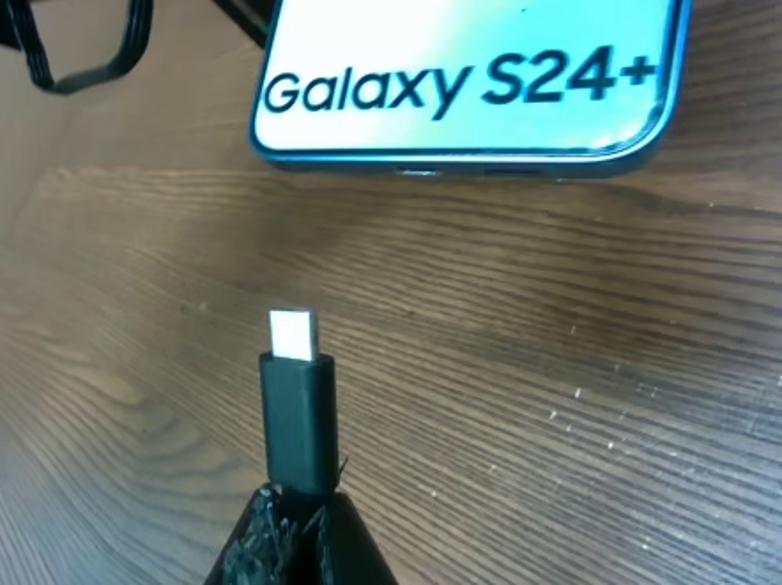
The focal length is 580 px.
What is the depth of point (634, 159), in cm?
8.2
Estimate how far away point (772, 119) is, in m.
0.182
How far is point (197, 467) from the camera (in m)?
0.292
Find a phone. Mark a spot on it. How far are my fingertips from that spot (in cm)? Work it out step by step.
Where the fingertips would meet: at (315, 520), depth ≈ 9.5 cm
Phone: at (421, 83), depth ≈ 9.7 cm
Ahead = object depth − fingertip depth = 9.7 − 9.5 = 0.2 cm
Right of the fingertips ≈ 1.8 cm
Down from the fingertips ≈ -7.3 cm
Total distance = √(ahead² + right² + down²) = √(0.2² + 1.8² + (-7.3)²) = 7.5 cm
